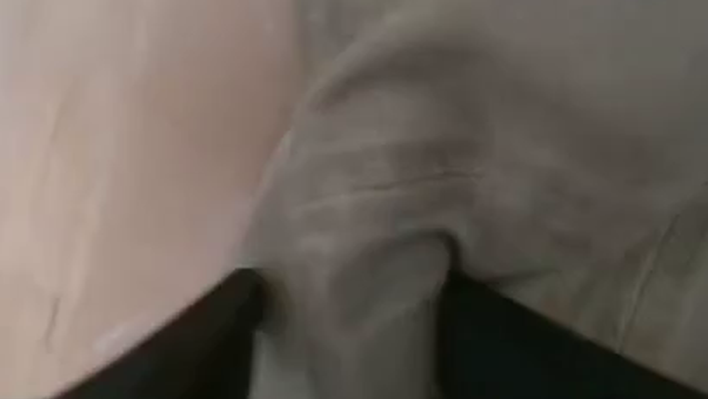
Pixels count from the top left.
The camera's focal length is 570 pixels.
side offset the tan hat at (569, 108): 0.03m to the right
